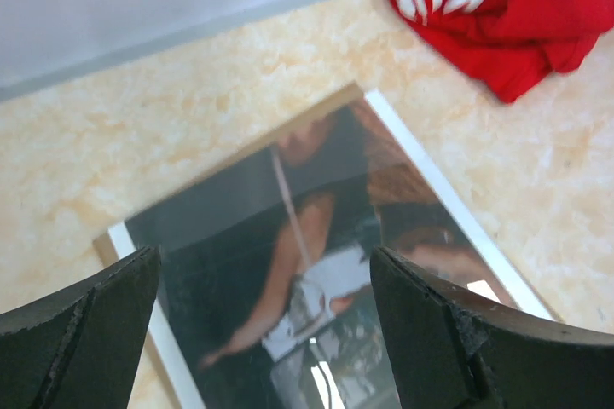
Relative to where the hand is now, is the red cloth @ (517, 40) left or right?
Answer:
Right
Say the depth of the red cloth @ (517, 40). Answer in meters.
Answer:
0.330 m
